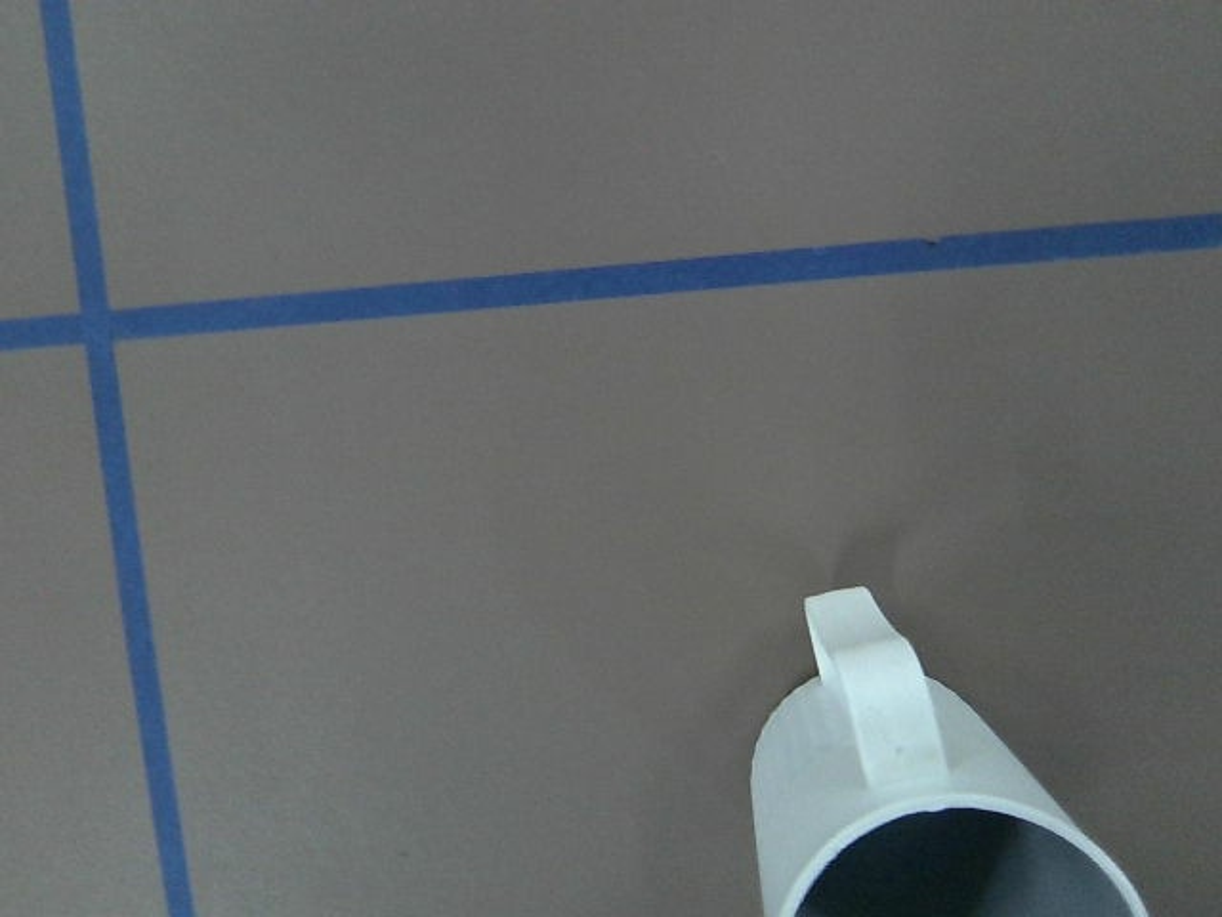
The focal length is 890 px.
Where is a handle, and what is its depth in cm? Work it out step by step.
Position in the image: (867, 663)
Edge pixels: (841, 700), (922, 670)
Span in the image = √((922 − 841)² + (700 − 670)²) = 86 px
Physical span ≈ 1.9 cm
Distance = focal length × physical span ÷ span in the image = 890 × 1.9 ÷ 86 = 19.7 cm
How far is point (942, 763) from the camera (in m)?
0.199
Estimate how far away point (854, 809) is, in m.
0.197
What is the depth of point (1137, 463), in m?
0.266
